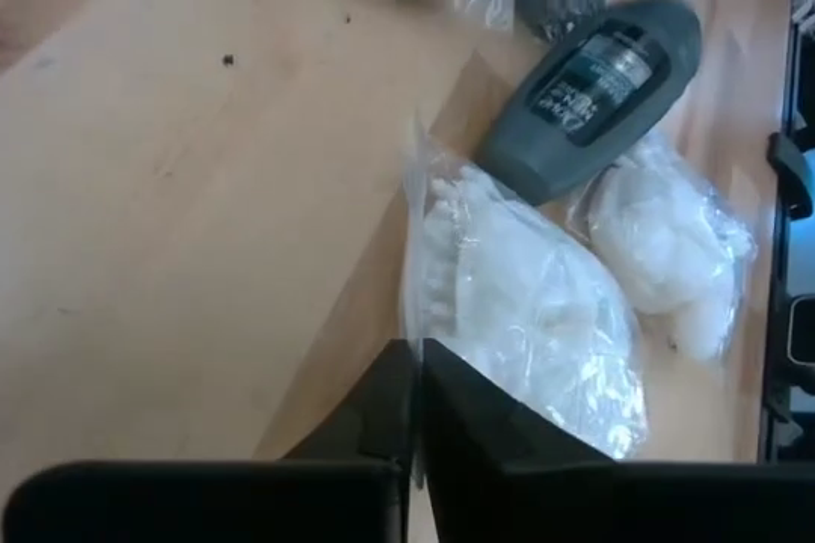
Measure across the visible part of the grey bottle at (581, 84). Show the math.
Actual size: about 4.2 cm
Opposite edges: (546, 53), (640, 136)
Size in pixels = sqrt((640 - 546)^2 + (136 - 53)^2) = 125 px
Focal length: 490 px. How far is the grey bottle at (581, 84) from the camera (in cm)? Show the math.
Depth = focal length * actual size / size in pixels = 490 * 4.2 / 125 = 16.5 cm
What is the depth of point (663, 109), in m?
0.167
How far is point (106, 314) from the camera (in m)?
0.099
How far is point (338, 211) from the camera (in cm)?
13.3
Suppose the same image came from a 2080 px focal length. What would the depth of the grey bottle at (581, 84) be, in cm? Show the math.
Depth = focal length * actual size / size in pixels = 2080 * 4.2 / 125 = 69.9 cm
